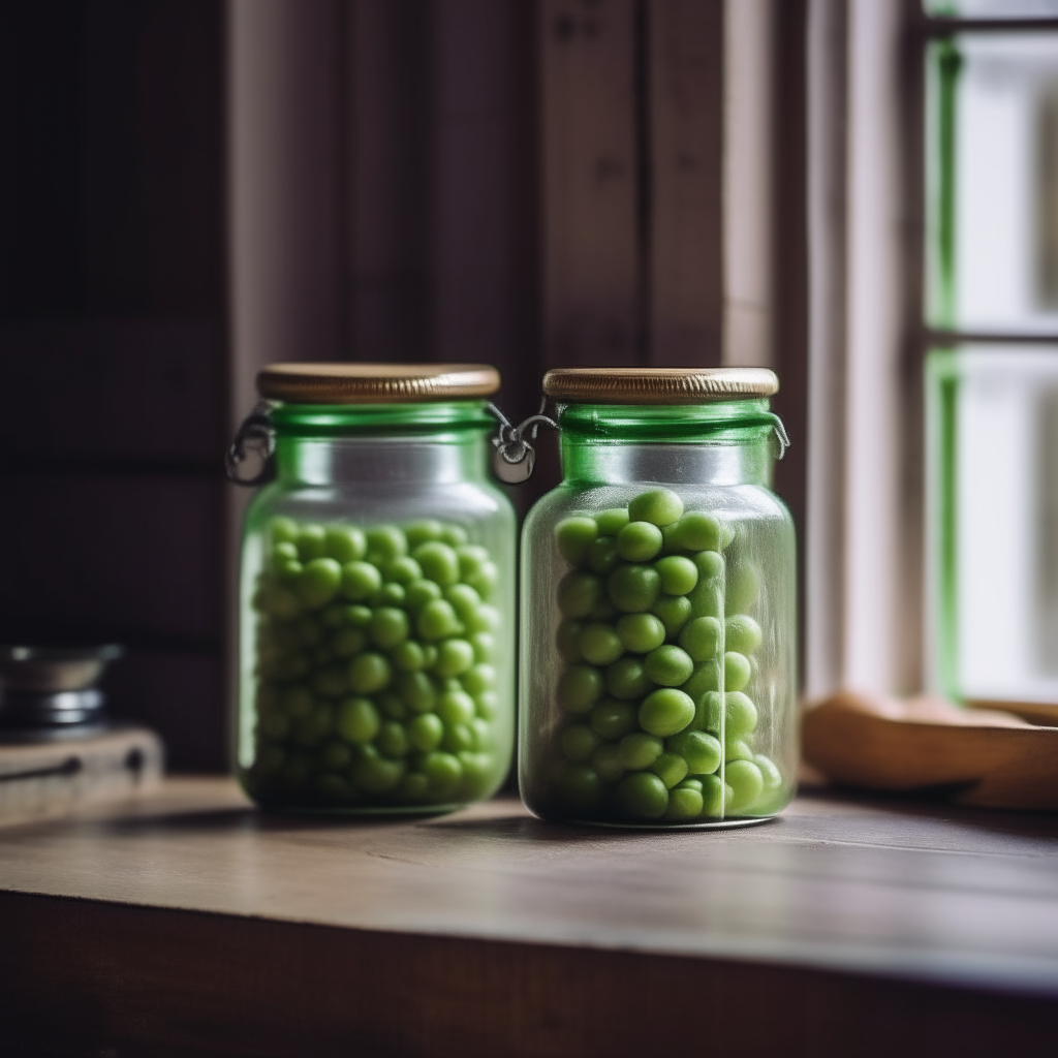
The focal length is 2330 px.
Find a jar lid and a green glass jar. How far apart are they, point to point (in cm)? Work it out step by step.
Jar lid: pixel (376, 382), depth ≈ 67.7 cm
Green glass jar: pixel (658, 607), depth ≈ 63.9 cm
Difference in the image plane ≈ 10.2 cm
Depth difference = 67.7 − 63.9 = 3.8 cm
Straight-line distance = √(difference in the image plane² + depth difference²) = √(10.2² + 3.8²) = 10.9 cm
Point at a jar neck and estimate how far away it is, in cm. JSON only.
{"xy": [667, 443], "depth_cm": 66.1}
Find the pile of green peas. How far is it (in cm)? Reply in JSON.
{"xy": [656, 668], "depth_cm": 63.5}
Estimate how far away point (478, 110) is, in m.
0.769
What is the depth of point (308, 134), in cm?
78.0
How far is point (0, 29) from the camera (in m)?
0.806
